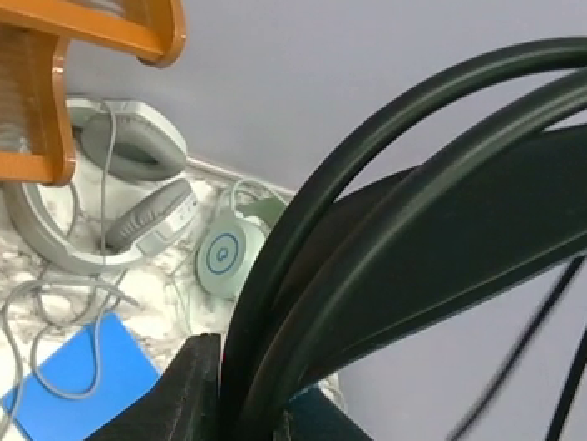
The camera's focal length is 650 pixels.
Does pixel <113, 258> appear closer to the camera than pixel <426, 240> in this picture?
no
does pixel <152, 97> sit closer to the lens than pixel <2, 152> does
no
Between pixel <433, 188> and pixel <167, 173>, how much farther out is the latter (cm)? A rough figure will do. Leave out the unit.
65
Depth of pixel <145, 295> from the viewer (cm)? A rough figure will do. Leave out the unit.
75
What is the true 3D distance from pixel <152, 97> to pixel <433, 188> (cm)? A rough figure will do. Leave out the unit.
65
